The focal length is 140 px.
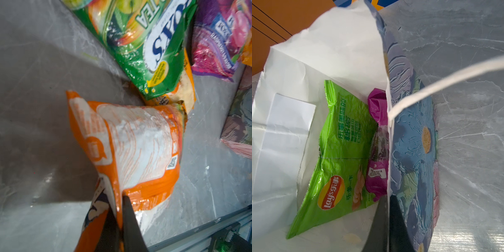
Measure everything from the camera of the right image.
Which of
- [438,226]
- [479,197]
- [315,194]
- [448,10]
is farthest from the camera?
[448,10]

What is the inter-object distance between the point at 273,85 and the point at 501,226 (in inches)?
16.24

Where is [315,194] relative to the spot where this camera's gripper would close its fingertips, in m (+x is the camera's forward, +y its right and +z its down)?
(0.072, -0.075, 0.024)

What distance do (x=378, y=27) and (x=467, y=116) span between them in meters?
0.289

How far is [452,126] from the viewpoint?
30.3 centimetres

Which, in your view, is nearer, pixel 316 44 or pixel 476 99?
pixel 316 44

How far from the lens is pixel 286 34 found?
51.9 cm

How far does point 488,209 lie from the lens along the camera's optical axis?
0.256 metres

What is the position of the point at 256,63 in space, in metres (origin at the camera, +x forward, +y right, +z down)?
(0.631, -0.511, -0.247)

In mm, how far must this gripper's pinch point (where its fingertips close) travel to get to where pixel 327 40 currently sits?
134

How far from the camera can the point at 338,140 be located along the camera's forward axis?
18.4 centimetres

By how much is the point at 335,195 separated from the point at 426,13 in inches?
17.82

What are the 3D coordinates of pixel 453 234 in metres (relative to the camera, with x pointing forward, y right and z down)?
(0.274, 0.151, 0.199)

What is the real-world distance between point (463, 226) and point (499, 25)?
408mm

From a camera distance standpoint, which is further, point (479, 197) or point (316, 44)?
point (479, 197)

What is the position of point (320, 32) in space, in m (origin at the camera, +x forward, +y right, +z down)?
(0.123, -0.048, -0.075)

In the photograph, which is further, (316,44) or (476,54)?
(476,54)

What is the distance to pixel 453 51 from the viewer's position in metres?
0.324

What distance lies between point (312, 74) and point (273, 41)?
532 millimetres

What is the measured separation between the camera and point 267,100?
176 mm

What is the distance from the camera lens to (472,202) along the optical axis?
0.268 metres

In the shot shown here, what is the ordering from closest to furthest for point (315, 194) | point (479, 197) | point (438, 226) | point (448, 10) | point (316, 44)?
point (316, 44) < point (315, 194) < point (479, 197) < point (438, 226) < point (448, 10)

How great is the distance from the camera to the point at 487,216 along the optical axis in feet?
0.837

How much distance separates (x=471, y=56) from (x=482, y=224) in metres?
0.328

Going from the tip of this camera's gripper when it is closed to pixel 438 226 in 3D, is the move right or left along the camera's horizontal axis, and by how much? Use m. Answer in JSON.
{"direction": "right", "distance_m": 0.119}

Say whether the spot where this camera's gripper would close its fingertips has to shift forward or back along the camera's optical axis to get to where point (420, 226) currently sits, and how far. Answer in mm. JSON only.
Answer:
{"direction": "forward", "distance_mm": 25}

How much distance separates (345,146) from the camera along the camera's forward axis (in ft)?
0.628
